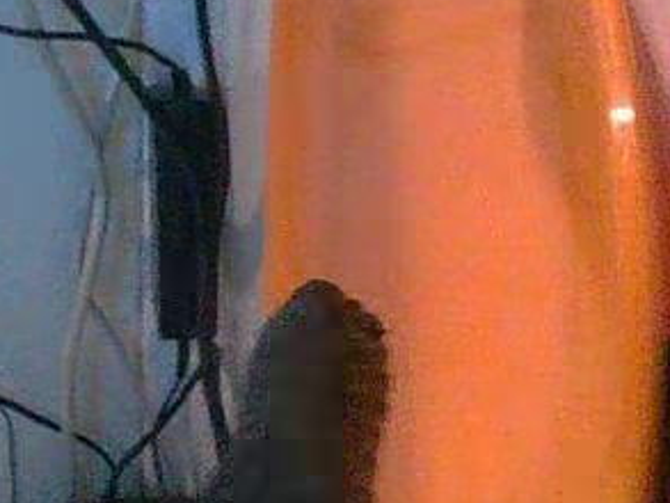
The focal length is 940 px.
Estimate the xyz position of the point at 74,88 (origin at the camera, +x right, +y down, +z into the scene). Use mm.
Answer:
(-136, -85, 507)

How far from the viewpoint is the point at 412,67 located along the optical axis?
0.191 metres

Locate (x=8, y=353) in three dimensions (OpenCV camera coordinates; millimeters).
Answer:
(-197, 63, 572)

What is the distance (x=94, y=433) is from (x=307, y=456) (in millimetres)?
570

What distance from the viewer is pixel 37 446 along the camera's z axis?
1.998 feet

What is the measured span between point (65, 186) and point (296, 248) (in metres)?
0.270

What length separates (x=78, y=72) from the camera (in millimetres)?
504

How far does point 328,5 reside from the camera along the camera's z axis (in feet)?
0.835

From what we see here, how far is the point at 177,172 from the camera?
49.1cm

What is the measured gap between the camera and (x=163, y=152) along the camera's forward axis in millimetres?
491

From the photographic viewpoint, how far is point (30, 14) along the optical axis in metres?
0.486

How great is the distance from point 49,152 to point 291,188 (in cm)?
26.7

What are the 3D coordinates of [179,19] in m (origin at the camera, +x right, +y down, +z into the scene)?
(-0.081, -0.121, 0.505)

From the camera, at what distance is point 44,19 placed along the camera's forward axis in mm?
489

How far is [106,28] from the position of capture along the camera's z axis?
504 millimetres
